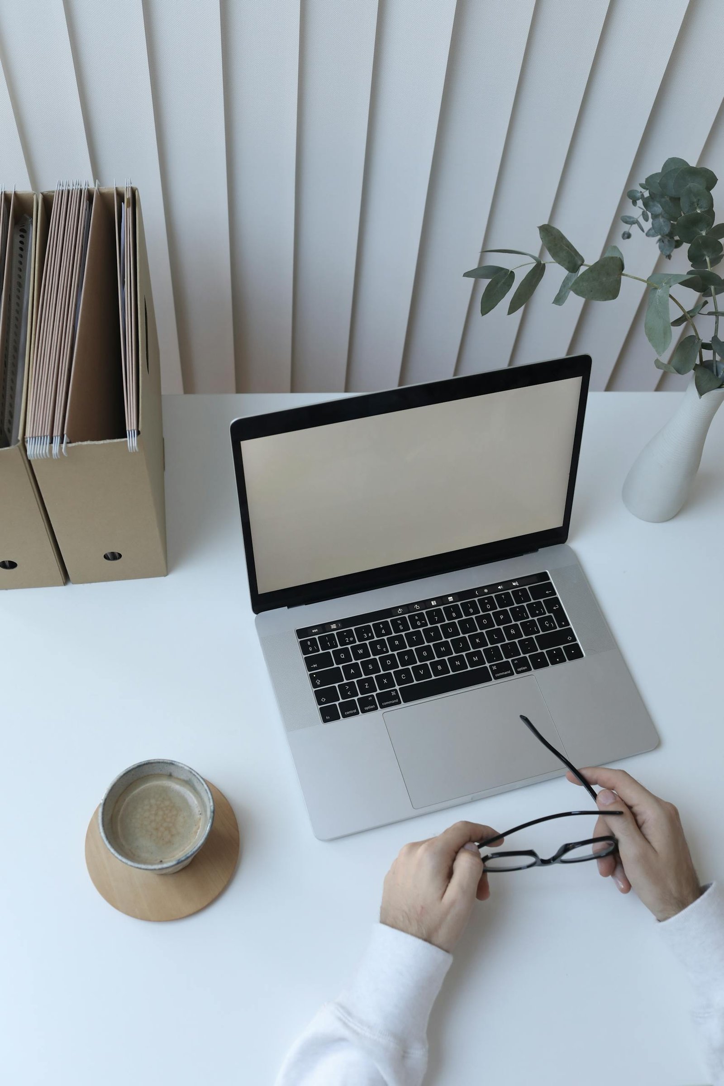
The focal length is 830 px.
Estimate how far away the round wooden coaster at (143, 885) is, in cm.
73.9
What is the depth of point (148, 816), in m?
0.744
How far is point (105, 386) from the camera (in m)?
0.837
